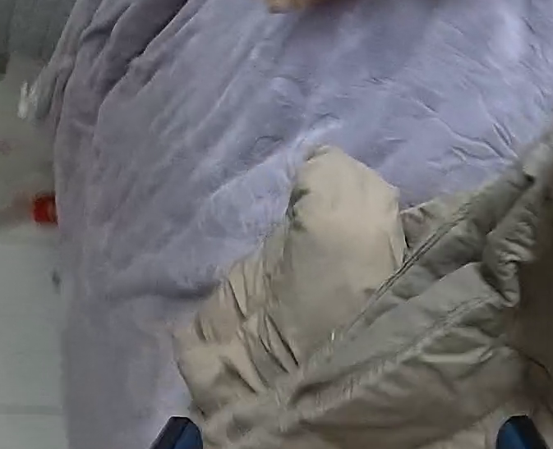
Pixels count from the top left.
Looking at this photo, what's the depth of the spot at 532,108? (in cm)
23.4 centimetres
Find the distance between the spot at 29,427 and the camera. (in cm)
155.1 centimetres
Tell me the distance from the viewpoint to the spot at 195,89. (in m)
0.664 metres
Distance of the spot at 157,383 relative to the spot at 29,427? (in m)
1.309 metres
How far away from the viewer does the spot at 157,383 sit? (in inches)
23.8 inches
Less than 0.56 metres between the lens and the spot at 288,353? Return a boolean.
True
